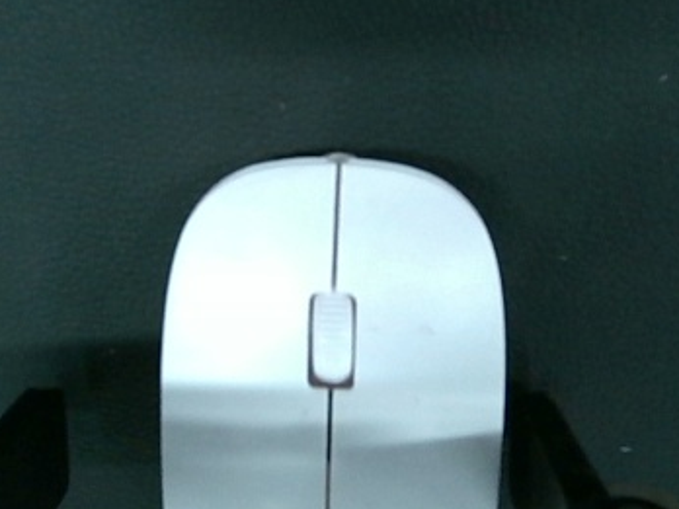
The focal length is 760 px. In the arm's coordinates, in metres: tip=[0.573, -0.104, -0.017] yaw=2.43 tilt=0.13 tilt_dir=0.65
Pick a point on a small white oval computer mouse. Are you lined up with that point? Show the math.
Small white oval computer mouse: at (330, 383)
Spot straight below the gripper: (288, 434)
Error right in the image: about 0.012 m
Error up in the image: about 0.032 m
Image right, in the arm's axes = (cos(yaw), sin(yaw)) = (cos(2.43), sin(2.43)) = (-0.757, 0.653)
Image up, in the arm's axes = (-sin(yaw), cos(yaw)) = (-0.653, -0.757)
Move = error right * image right + error up * image up = 0.012 * (-0.757, 0.653) + 0.032 * (-0.653, -0.757) = (-0.030, -0.016) m
Goal = tip + move = (0.573, -0.104) + (-0.030, -0.016) = (0.543, -0.120) m
Distance to move = sqrt((-0.030)^2 + (-0.016)^2) = 0.034 m
Lined up (within 0.02 m)? 0.034 >= 0.02, so no
